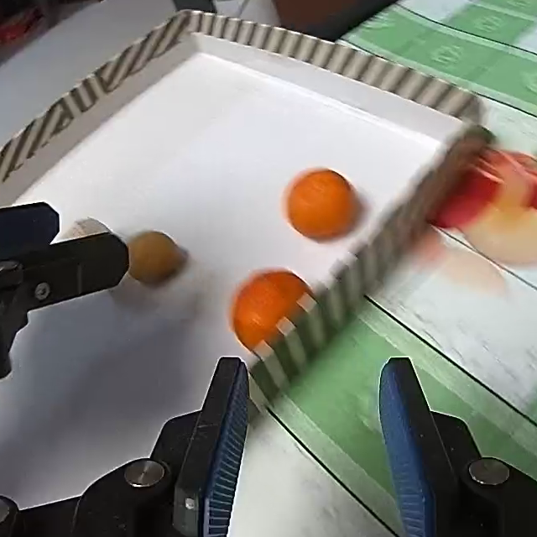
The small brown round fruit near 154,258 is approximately 1.0 inches in width.
